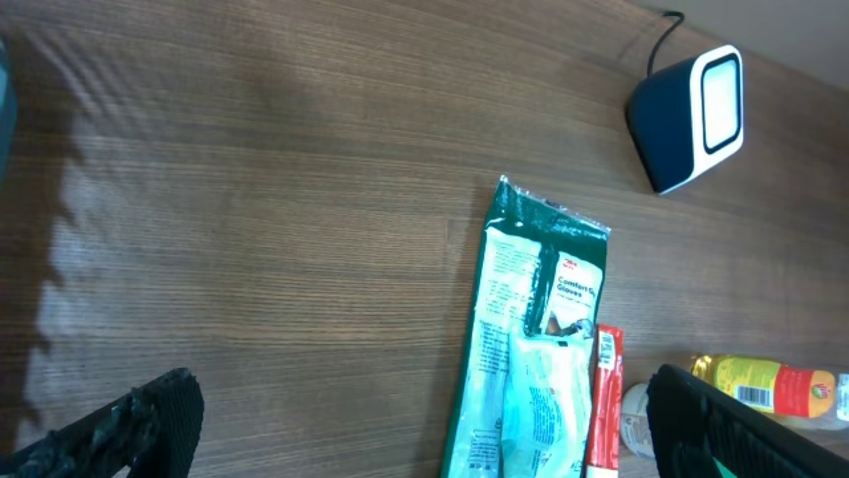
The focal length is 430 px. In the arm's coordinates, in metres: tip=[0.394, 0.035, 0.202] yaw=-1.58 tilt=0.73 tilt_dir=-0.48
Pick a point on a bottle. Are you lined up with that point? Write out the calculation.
Bottle: pixel (800, 396)
Spot straight below the gripper: (300, 342)
Error right in the image ≈ 0.400 m
Error up in the image ≈ -0.043 m
Image right, in the arm's axes = (cos(yaw), sin(yaw)) = (cos(-1.58), sin(-1.58)) = (-0.009, -1.000)
Image up, in the arm's axes = (-sin(yaw), cos(yaw)) = (1.000, -0.009)
Move = error right * image right + error up * image up = 0.400 * (-0.009, -1.000) + (-0.043) * (1.000, -0.009) = (-0.047, -0.400) m
Goal = tip + move = (0.394, 0.035) + (-0.047, -0.400) = (0.347, -0.365) m
Distance to move = sqrt((-0.047)^2 + (-0.400)^2) = 0.403 m
Lined up (within 0.02 m)? 0.403 >= 0.02, so no
